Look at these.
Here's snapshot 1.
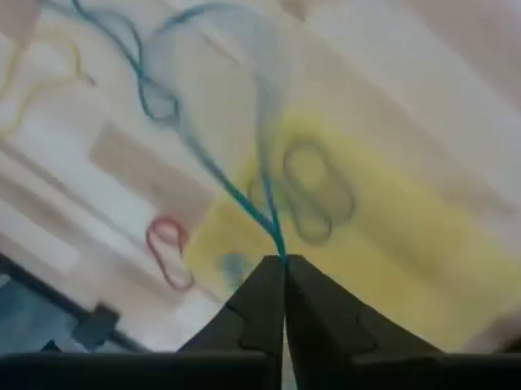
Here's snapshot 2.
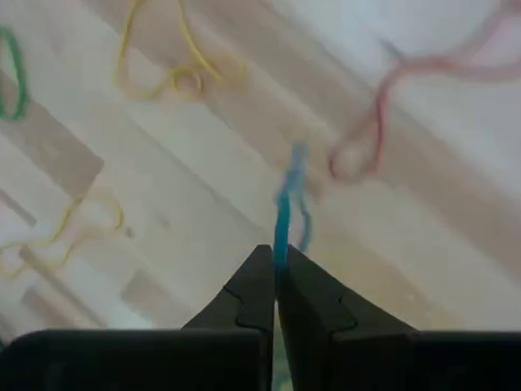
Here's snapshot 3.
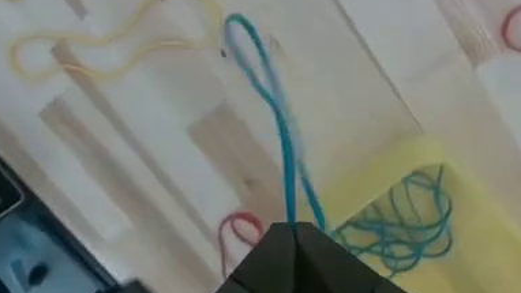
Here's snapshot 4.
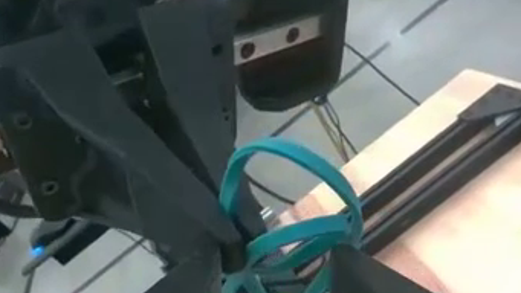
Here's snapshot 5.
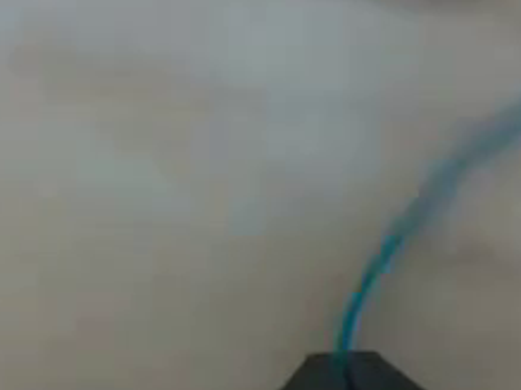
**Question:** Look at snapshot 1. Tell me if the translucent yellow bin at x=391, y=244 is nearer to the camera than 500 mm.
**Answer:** Yes

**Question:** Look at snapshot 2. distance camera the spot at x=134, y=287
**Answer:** Looking through the camera, the spot at x=134, y=287 is about 296 mm away.

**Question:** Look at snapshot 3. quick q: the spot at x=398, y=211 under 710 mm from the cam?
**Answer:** Yes

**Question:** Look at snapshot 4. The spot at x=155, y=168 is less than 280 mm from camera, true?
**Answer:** Yes

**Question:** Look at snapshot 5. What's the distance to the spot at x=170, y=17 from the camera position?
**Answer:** In camera coordinates, the spot at x=170, y=17 has a depth of 119 mm.

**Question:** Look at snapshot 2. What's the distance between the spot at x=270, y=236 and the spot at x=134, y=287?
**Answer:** The distance from the spot at x=270, y=236 to the spot at x=134, y=287 is 129 mm.

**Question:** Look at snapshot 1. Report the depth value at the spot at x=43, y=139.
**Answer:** Along the camera's viewing axis, the spot at x=43, y=139 is 311 mm out.

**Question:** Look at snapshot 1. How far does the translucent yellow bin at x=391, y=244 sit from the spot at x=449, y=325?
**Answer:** The distance of the spot at x=449, y=325 from the translucent yellow bin at x=391, y=244 is about 96 mm.

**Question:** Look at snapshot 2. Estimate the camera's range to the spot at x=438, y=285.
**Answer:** In camera coordinates, the spot at x=438, y=285 has a depth of 244 mm.

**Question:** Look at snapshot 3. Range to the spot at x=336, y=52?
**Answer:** As far as I can tell, the spot at x=336, y=52 is 281 mm from the camera.

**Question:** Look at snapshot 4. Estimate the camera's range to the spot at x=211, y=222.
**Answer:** The spot at x=211, y=222 sits 111 mm from the camera.

